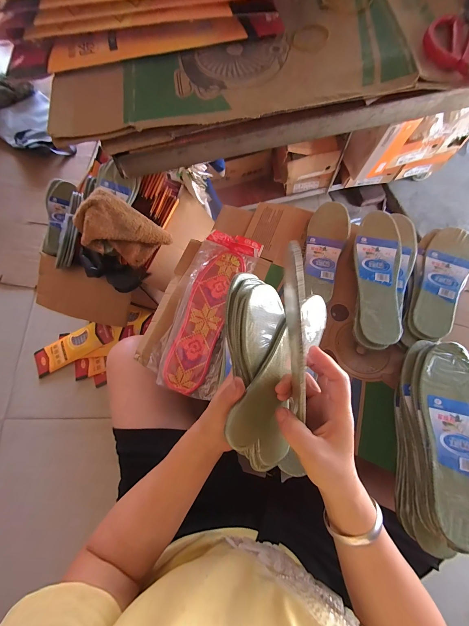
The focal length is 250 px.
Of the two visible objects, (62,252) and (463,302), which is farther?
(62,252)

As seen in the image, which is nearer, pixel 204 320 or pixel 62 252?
pixel 204 320

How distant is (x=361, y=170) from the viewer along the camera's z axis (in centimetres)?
83.8

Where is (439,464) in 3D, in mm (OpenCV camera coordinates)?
(255, 188, 317)

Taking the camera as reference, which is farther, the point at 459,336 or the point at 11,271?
the point at 11,271

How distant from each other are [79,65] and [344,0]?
29.4 centimetres

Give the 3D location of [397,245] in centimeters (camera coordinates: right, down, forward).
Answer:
(29.2, -12.0, 45.5)

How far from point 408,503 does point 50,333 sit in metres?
1.212

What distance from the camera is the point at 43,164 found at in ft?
4.115

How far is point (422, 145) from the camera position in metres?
0.806

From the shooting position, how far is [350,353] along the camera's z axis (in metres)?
0.443

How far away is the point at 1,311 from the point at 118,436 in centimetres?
93.8

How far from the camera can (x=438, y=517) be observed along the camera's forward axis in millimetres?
302

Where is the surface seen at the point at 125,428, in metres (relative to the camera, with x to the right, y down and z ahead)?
(-0.201, 0.213, 0.469)

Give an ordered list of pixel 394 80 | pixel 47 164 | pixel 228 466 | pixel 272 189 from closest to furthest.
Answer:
pixel 394 80 < pixel 228 466 < pixel 272 189 < pixel 47 164

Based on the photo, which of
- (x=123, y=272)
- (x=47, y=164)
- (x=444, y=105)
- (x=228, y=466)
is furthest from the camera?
(x=47, y=164)

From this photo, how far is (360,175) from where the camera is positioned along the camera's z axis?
0.856 meters

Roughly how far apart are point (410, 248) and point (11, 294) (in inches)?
53.31

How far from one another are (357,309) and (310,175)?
26.33 inches

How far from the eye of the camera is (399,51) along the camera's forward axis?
247 mm

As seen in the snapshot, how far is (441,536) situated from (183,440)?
331 millimetres

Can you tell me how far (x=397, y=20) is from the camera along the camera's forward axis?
25.8cm

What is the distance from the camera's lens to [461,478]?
0.317 m
